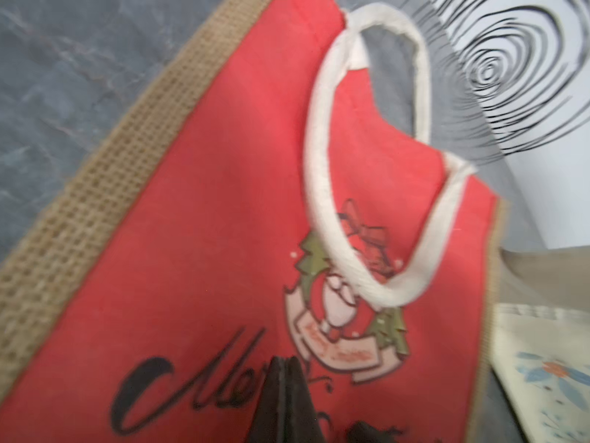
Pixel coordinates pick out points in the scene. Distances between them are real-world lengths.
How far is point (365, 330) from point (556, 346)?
22.2 centimetres

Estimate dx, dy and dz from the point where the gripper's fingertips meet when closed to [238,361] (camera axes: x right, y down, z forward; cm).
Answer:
(-2.0, 0.4, 0.8)

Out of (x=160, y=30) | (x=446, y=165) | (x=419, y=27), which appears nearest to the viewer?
(x=160, y=30)

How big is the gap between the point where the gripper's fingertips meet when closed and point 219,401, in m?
0.031

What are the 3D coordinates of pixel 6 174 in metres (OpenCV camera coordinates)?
(-0.099, -0.015, 0.080)

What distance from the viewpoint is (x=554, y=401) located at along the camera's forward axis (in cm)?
26.1

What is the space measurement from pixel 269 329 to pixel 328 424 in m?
0.055

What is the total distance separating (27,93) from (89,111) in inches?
0.73

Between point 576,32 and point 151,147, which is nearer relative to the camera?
point 151,147

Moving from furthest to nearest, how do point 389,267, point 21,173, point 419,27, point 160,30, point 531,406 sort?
point 419,27 > point 531,406 > point 389,267 > point 160,30 > point 21,173

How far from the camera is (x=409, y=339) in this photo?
0.522 feet

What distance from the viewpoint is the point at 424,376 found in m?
0.161

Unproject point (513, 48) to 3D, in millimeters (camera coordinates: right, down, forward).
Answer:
(331, -246, 392)

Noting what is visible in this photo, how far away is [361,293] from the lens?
142 mm

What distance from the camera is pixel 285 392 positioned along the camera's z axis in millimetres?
71

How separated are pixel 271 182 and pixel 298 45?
84 mm

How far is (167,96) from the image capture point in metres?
0.106

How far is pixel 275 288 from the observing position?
117 mm

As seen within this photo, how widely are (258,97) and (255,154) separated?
0.029m

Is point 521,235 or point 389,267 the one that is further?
point 521,235

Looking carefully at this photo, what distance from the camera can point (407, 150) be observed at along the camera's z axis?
19.5 centimetres

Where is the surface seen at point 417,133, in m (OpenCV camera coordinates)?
(0.124, -0.083, 0.257)

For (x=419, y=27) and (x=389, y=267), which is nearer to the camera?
(x=389, y=267)

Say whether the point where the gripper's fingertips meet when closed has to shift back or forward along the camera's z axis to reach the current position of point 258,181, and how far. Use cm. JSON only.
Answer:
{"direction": "forward", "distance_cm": 2.3}

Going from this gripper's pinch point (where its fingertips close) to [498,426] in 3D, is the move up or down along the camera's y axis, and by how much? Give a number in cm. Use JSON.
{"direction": "down", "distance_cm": 13.9}

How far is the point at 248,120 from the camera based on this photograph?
11.9cm

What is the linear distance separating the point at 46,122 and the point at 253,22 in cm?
10.5
